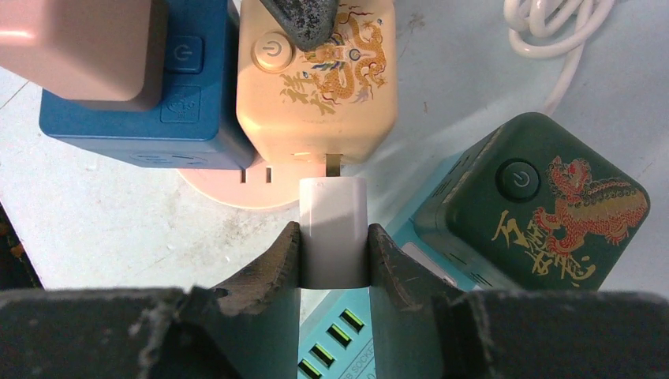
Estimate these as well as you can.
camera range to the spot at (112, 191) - 19cm
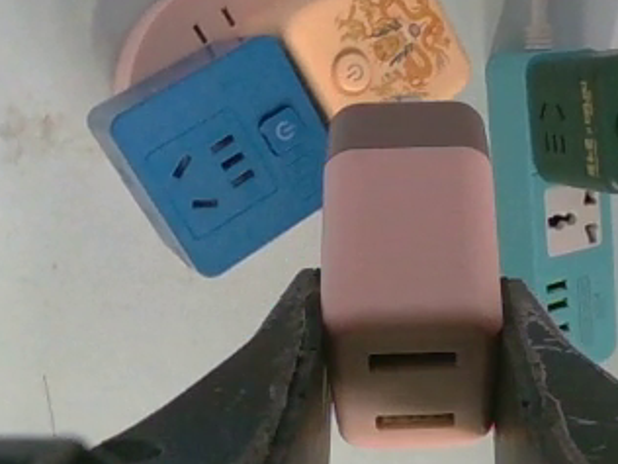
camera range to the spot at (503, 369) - 11cm
